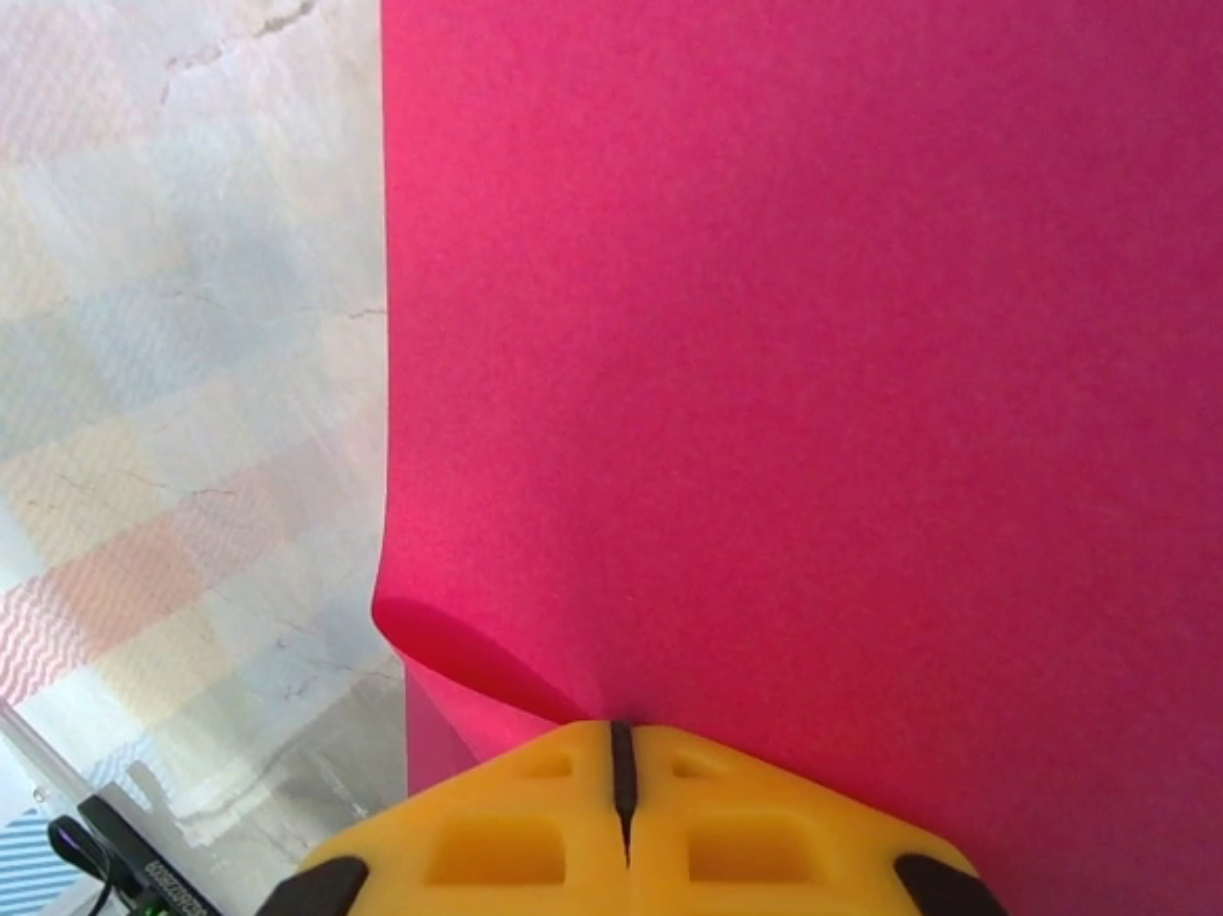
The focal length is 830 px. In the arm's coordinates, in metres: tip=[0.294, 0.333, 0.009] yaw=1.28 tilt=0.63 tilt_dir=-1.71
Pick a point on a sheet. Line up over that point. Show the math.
Sheet: at (837, 326)
Spot straight below the gripper: (632, 762)
Error right in the picture ≈ 0.017 m
Error up in the picture ≈ 0.057 m
Picture right, in the arm's axes = (cos(yaw), sin(yaw)) = (cos(1.28), sin(1.28)) = (0.287, 0.958)
Picture up, in the arm's axes = (-sin(yaw), cos(yaw)) = (-0.958, 0.287)
Move = error right · picture right + error up · picture up = 0.017 · (0.287, 0.958) + 0.057 · (-0.958, 0.287) = (-0.050, 0.033) m
New position = tip + move = (0.294, 0.333) + (-0.050, 0.033) = (0.244, 0.366) m
Length of the move = √((-0.050)² + 0.033²) = 0.060 m
Lined up already (within 0.02 m)? 0.060 ≥ 0.02, so no
